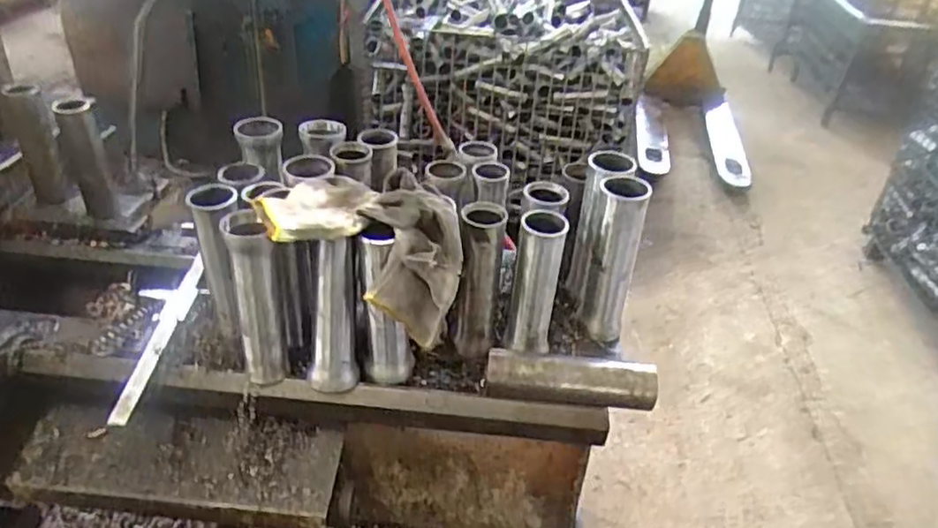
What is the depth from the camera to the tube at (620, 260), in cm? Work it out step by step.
Edges: (630, 176), (592, 340)
Actual size parallel to the image plane ≈ 20.4 cm
Size in the image = √((630 - 592)² + (340 - 176)²) = 168 px
Focal length ≈ 660 px
Distance = focal length · actual size / size in the image = 660 · 20.4 / 168 = 80.1 cm
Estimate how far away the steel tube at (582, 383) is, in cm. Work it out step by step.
Edges: (485, 372), (658, 388)
Actual size parallel to the image plane ≈ 19.2 cm
Size in the image = √((658 - 485)² + (388 - 372)²) = 174 px
Distance = focal length · actual size / size in the image = 660 · 19.2 / 174 = 72.8 cm
